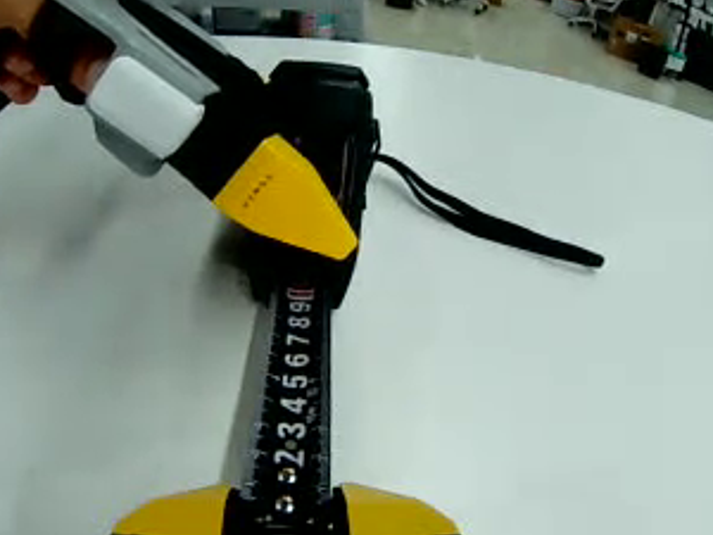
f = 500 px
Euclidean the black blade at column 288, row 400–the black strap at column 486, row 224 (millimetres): 163
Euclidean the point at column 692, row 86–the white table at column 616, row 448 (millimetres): 4997
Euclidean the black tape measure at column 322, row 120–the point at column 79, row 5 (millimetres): 98
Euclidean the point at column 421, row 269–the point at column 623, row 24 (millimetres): 4680
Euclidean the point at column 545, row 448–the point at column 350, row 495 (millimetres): 109
